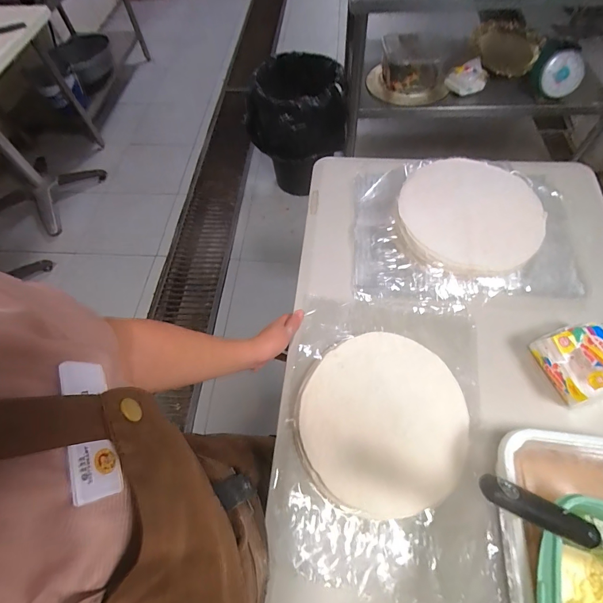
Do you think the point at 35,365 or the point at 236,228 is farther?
the point at 236,228

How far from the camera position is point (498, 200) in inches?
26.42

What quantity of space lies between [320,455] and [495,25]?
6.504 feet

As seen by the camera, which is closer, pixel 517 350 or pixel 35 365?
pixel 35 365

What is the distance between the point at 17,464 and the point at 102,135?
281.7 centimetres

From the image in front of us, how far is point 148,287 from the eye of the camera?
1.744 m

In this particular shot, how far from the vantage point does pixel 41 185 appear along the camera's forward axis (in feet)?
7.141

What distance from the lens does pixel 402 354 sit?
56.2cm

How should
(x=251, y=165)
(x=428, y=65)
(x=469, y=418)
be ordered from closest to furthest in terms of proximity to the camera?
(x=469, y=418) → (x=428, y=65) → (x=251, y=165)

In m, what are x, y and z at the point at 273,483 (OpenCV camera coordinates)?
(-0.040, 0.259, 0.494)

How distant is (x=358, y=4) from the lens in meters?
1.028

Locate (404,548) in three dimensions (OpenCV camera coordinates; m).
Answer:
(0.133, 0.318, 0.448)

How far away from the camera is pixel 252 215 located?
180.3 cm

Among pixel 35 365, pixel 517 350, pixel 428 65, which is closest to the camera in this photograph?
pixel 35 365

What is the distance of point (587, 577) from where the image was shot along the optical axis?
1.118ft

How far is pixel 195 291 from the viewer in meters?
1.645

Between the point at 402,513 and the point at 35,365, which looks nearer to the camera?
the point at 35,365

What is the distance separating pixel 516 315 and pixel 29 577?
685 mm

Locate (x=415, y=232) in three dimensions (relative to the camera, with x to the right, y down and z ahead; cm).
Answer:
(21.3, -12.9, 65.2)

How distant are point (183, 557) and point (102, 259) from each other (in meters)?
1.976

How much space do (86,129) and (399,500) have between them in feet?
9.181

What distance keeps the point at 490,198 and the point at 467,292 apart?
20.4 cm

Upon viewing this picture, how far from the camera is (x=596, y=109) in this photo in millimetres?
1391
